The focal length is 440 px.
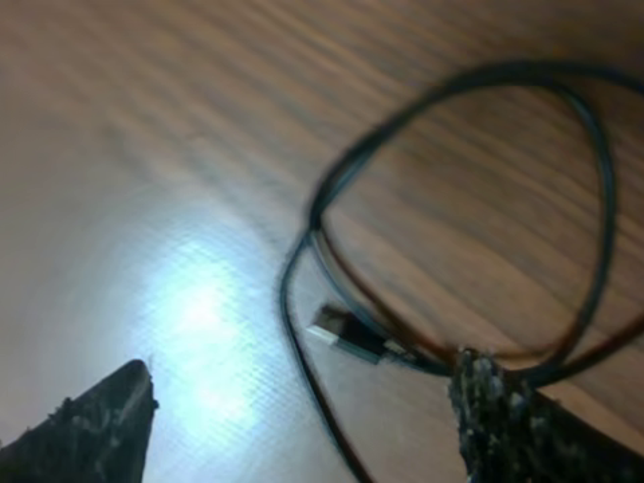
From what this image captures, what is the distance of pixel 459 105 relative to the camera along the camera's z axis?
0.573 feet

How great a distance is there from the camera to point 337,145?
0.605ft

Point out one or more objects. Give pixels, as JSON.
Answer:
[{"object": "black cable", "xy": [525, 70]}]

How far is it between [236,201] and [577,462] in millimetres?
162

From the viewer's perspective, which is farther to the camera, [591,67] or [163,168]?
[163,168]

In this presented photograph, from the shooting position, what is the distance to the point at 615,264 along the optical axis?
181 millimetres

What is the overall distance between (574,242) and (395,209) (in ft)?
0.236

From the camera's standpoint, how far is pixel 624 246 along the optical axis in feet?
0.586

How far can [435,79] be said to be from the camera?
17.4 centimetres

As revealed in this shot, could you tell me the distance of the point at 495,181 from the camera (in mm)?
179

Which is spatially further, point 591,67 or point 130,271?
point 130,271

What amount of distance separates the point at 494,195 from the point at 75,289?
0.206 m

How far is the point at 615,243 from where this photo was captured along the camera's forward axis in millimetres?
179

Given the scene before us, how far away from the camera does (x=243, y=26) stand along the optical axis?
17.8 centimetres

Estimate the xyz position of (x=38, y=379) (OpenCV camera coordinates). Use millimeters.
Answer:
(-162, 79, 236)

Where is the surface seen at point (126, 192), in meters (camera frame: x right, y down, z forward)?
(-0.094, -0.023, 0.202)

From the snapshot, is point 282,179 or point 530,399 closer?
point 530,399
